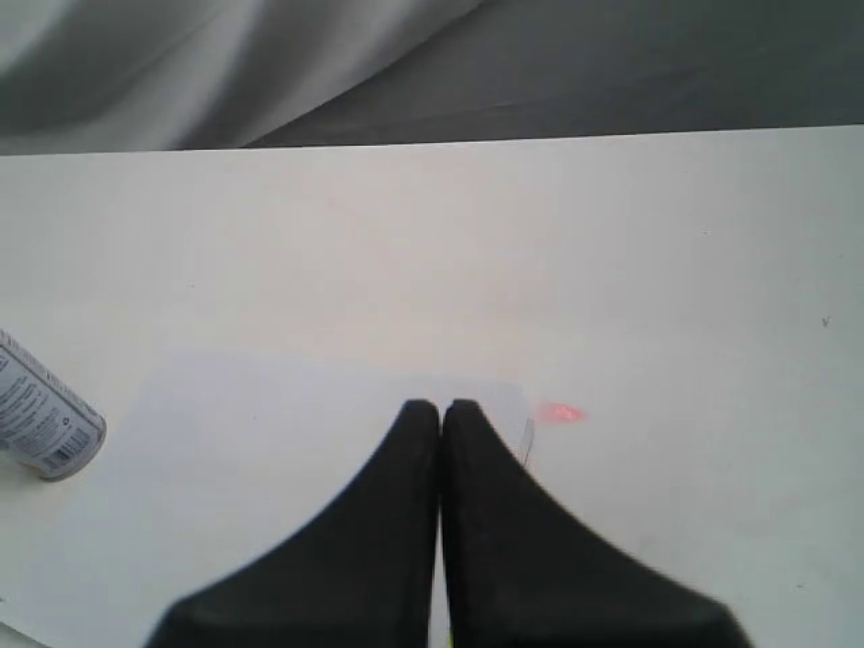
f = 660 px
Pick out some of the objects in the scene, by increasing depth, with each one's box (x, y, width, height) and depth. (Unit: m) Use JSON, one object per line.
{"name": "silver can", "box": [0, 329, 107, 152], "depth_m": 0.470}
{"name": "white paper sheet", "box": [0, 352, 529, 296], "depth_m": 0.479}

